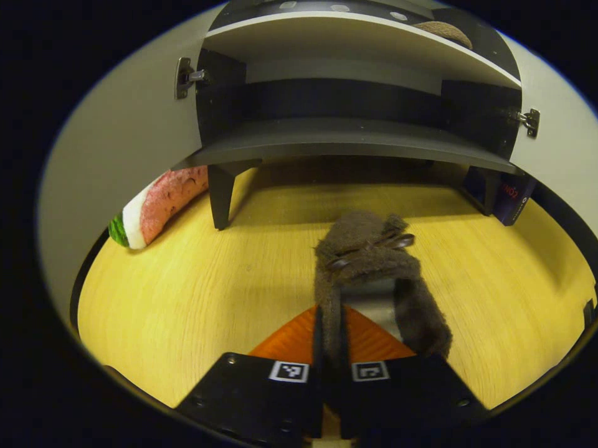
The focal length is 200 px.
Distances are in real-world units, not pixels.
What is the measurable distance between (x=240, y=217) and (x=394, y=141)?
0.241 metres

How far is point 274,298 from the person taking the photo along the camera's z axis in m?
0.185

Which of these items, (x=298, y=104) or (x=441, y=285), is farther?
(x=298, y=104)

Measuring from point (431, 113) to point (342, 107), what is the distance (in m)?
0.223

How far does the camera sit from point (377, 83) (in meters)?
0.300

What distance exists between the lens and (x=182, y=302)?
0.186 meters

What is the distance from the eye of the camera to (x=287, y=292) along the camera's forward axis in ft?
0.624

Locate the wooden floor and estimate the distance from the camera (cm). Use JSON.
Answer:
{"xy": [181, 298], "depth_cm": 19.0}

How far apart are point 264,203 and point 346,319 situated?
0.247m

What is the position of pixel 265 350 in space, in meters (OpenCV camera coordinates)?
(-0.021, 0.076, 0.085)

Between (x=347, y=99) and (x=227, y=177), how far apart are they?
0.317 m

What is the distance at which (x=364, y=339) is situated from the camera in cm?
8.9

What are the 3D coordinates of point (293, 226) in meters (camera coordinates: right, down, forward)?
(-0.008, 0.003, 0.268)

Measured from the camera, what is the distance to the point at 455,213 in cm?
25.2

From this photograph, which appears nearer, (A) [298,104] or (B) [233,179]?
(B) [233,179]

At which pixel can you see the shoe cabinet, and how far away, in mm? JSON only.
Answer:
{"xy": [344, 140], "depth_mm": 191}

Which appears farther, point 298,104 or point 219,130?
point 298,104

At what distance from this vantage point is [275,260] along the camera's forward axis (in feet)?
0.738

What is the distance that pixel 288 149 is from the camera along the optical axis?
18.9 centimetres
